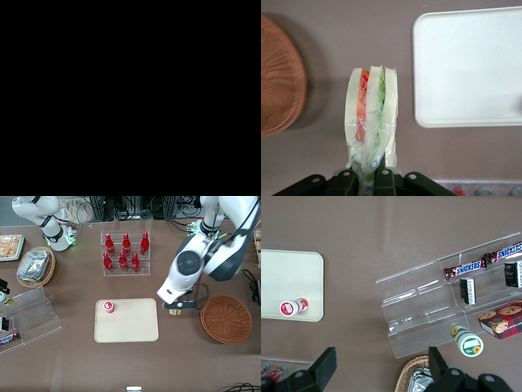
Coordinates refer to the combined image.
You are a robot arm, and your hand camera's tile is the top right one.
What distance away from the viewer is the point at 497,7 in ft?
1.168

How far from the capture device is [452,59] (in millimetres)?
389

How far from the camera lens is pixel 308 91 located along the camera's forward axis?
0.443m

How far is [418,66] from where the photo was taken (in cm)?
40.0

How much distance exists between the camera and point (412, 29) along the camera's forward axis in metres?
0.384

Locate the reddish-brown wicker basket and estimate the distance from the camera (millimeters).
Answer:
(275, 77), 430 millimeters

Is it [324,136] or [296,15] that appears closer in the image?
[296,15]

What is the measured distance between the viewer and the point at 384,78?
0.525 feet

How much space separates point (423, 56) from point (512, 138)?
0.313 m

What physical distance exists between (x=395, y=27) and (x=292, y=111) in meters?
0.309

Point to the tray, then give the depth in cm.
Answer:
(462, 73), 39.4 cm

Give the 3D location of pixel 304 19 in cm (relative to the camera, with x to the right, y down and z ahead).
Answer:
(-20.3, -18.3, 39.9)

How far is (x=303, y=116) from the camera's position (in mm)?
463

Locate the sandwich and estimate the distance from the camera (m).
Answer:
[370, 118], 0.134 m

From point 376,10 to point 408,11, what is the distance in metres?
0.071

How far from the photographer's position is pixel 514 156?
0.438 m

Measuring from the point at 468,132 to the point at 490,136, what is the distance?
59mm

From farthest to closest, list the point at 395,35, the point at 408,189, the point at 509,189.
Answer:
the point at 509,189, the point at 395,35, the point at 408,189

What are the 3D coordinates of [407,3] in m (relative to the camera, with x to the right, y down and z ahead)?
(0.035, -0.206, 0.372)

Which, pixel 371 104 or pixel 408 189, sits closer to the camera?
pixel 408 189
